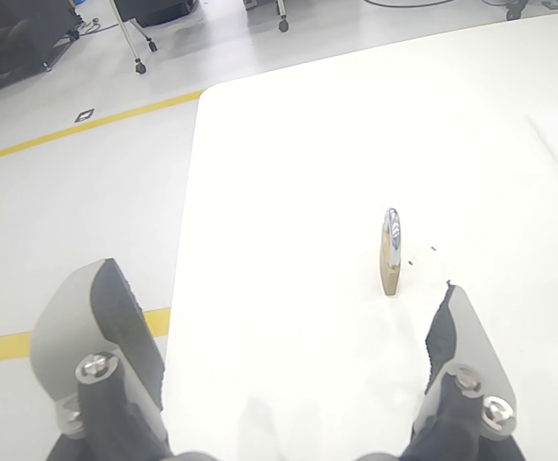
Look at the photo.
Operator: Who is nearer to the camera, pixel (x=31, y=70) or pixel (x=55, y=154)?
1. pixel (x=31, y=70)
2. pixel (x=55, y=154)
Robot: 2. pixel (x=55, y=154)
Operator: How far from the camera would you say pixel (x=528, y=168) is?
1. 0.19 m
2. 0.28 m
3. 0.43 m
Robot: 2. 0.28 m
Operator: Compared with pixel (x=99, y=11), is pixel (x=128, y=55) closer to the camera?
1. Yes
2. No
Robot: 1. Yes
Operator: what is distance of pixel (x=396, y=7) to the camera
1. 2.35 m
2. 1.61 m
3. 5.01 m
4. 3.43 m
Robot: 1. 2.35 m
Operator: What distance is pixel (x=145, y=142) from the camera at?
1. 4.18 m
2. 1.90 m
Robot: 2. 1.90 m
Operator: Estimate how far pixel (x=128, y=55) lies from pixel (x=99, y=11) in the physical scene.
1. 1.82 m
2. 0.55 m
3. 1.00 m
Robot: 1. 1.82 m
